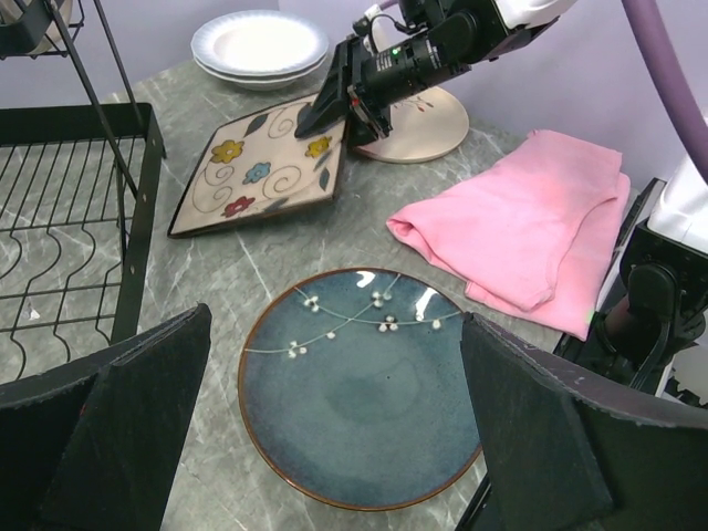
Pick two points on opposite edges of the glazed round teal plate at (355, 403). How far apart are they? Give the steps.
Actual size ≈ 20.9 cm
Edge pixels: (338, 271), (372, 510)
Size in pixels = sqrt((372 - 338)^2 + (510 - 271)^2) = 241 px
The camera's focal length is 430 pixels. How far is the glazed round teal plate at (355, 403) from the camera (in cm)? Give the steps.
Distance = focal length * actual size / size in pixels = 430 * 20.9 / 241 = 37.3 cm
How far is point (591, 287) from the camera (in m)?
0.459
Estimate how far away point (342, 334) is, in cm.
40.1
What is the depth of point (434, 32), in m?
0.399
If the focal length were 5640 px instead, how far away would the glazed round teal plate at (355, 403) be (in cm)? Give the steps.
Distance = focal length * actual size / size in pixels = 5640 * 20.9 / 241 = 489.1 cm
